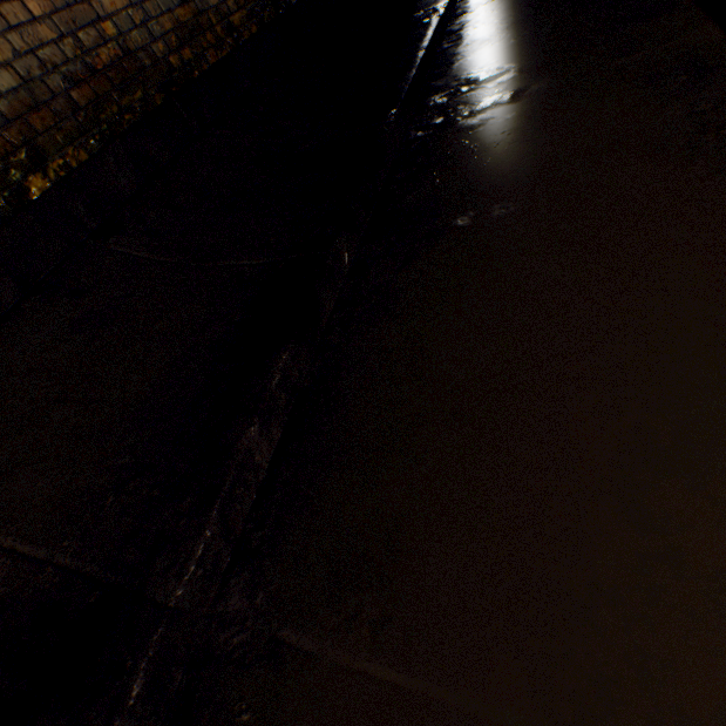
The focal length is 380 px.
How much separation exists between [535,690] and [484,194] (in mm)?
1580

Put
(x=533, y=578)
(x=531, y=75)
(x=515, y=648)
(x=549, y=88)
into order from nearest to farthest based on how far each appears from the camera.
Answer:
(x=515, y=648) < (x=533, y=578) < (x=549, y=88) < (x=531, y=75)

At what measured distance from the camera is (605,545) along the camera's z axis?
0.69m

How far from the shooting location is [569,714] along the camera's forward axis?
0.59m

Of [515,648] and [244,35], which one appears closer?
[515,648]

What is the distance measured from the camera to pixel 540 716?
1.96 feet

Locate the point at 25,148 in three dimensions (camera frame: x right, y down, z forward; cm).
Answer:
(-166, -106, 185)

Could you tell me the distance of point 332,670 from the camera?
0.75 meters

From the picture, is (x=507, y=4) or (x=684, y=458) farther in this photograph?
(x=507, y=4)

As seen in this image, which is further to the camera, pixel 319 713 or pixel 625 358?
pixel 625 358

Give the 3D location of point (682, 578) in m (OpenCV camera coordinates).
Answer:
(0.53, 0.36, 0.62)

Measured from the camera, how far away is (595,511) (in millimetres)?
730

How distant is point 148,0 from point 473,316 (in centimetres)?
312

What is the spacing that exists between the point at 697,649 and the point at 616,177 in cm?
135

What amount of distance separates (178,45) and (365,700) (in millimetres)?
3714

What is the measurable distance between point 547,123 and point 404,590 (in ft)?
6.49

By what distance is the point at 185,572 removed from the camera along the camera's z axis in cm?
89

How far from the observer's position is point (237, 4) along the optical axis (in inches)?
125

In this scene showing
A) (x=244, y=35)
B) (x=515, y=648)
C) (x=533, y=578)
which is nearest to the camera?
(x=515, y=648)

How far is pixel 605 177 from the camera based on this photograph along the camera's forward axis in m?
1.31

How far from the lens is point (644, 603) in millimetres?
624

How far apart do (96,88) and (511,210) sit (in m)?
2.44

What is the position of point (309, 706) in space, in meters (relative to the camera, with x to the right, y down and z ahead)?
(-0.10, 0.66, 0.73)
